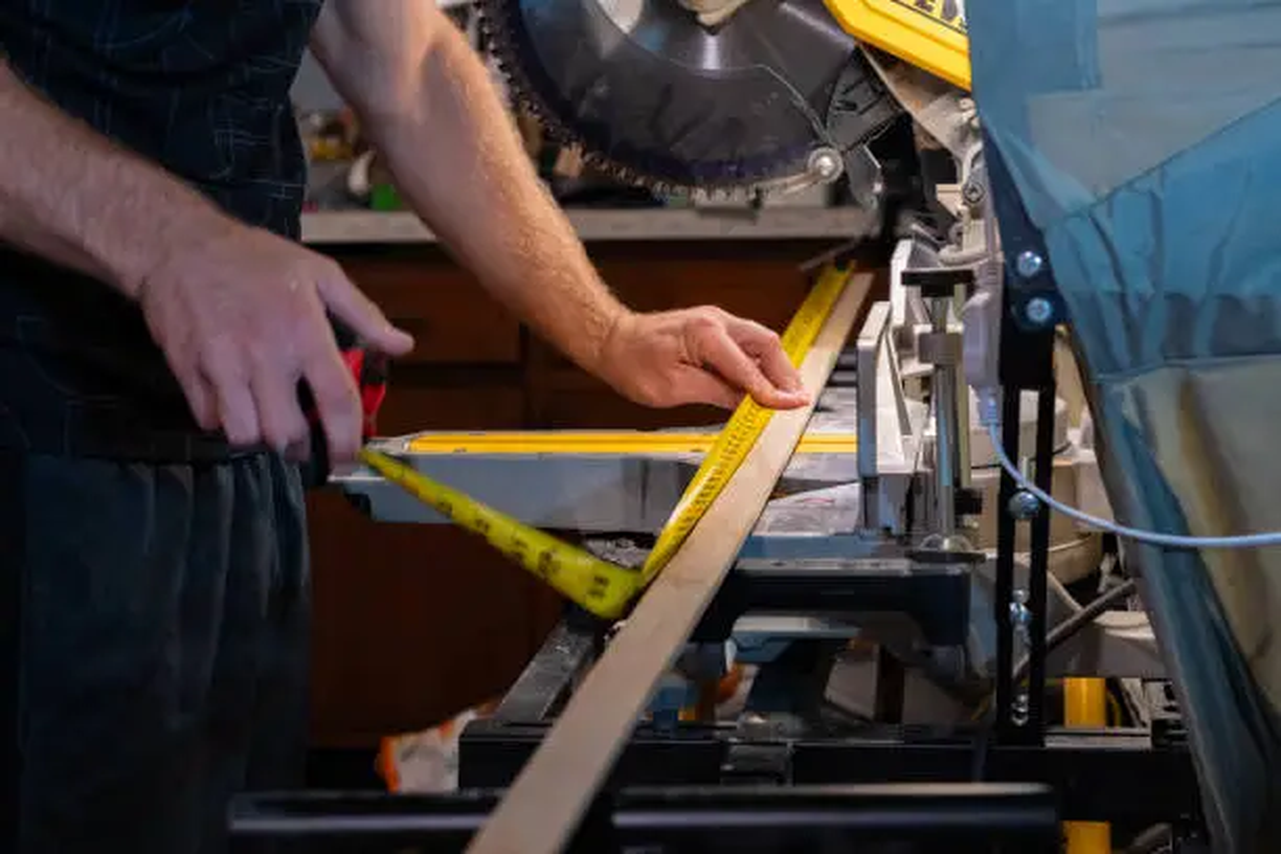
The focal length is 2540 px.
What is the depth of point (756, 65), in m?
1.726
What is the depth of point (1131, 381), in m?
1.230
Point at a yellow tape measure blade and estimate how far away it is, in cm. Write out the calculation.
Pixel: (742, 428)
Endpoints: (641, 582), (842, 273)
Apparent size = √((842 - 641)² + (582 - 273)²) = 369 px
True size ≈ 25.0 cm
Distance = focal length · true size / apparent size = 2540 · 25.0 / 369 = 172.1 cm
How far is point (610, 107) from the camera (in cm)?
177.6
